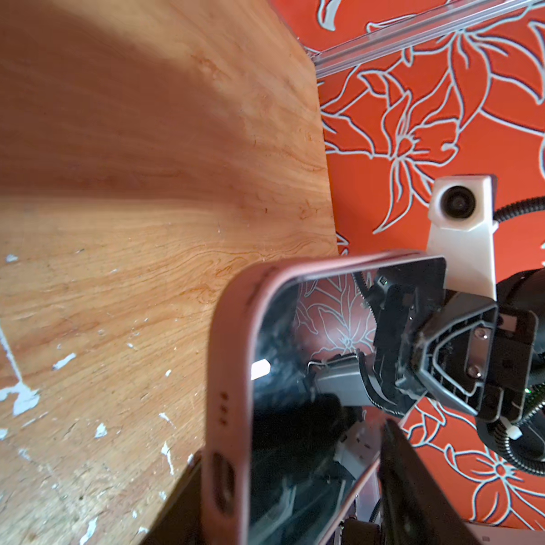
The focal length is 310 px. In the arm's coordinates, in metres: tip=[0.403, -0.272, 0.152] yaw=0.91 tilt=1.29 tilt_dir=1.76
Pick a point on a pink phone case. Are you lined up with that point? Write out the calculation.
Pink phone case: pixel (235, 430)
Spot straight below the gripper: (37, 421)
Gap right in the picture ≈ -0.046 m (as if seen from straight overhead; perspective puts the point's pixel right of the landing spot)
Gap up in the picture ≈ 0.009 m (as if seen from straight overhead; perspective puts the point's pixel below the landing spot)
Picture right, in the arm's axes = (cos(yaw), sin(yaw)) = (cos(0.91), sin(0.91)) = (0.614, 0.790)
Picture up, in the arm's axes = (-sin(yaw), cos(yaw)) = (-0.790, 0.614)
Move = gap right × picture right + gap up × picture up = -0.046 × (0.614, 0.790) + 0.009 × (-0.790, 0.614) = (-0.035, -0.031) m
Goal = tip + move = (0.403, -0.272) + (-0.035, -0.031) = (0.368, -0.303) m
Length of the move = √((-0.035)² + (-0.031)²) = 0.047 m
Lined up (within 0.02 m)? 0.047 ≥ 0.02, so no
